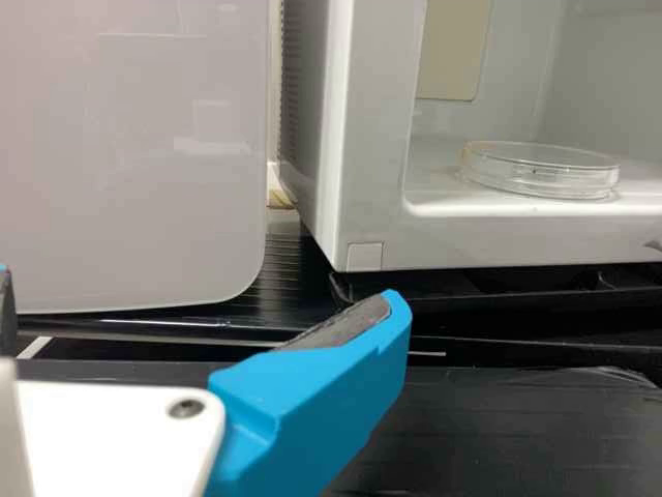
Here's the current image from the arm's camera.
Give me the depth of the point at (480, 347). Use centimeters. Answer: 23.7
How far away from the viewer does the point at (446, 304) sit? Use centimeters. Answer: 25.3
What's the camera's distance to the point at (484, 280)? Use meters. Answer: 0.288
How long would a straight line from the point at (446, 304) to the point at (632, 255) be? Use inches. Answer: 4.9
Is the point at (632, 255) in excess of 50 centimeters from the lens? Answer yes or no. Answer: No.
